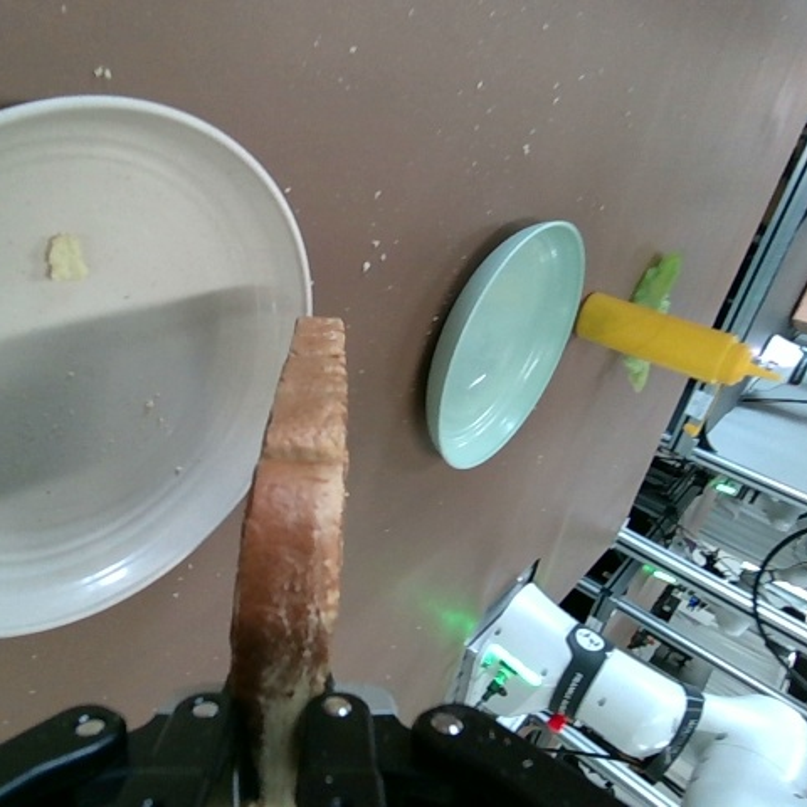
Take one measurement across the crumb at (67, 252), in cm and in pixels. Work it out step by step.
Actual size: about 1.5 cm
Edges: (67, 234), (67, 281)
Size in pixels = 281 - 234 = 47 px
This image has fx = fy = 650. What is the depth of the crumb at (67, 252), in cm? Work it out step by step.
Depth = focal length * actual size / size in pixels = 650 * 1.5 / 47 = 20.7 cm
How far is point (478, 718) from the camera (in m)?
0.112
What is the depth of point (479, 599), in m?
0.826
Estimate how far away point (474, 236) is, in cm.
42.3
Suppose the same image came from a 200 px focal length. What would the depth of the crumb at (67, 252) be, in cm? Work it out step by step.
Depth = focal length * actual size / size in pixels = 200 * 1.5 / 47 = 6.4 cm
